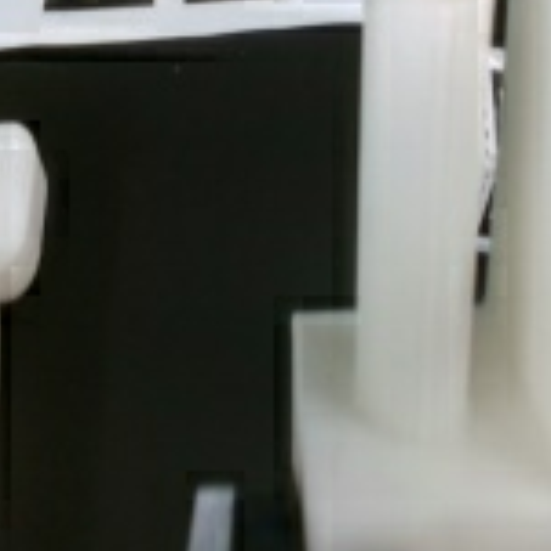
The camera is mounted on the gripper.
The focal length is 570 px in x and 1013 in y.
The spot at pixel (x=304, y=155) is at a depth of 23 cm.
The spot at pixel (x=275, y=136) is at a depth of 23 cm.
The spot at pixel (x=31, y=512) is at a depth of 19 cm.
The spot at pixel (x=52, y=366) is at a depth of 20 cm.
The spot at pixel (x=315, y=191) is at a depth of 22 cm.
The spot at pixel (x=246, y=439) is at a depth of 19 cm.
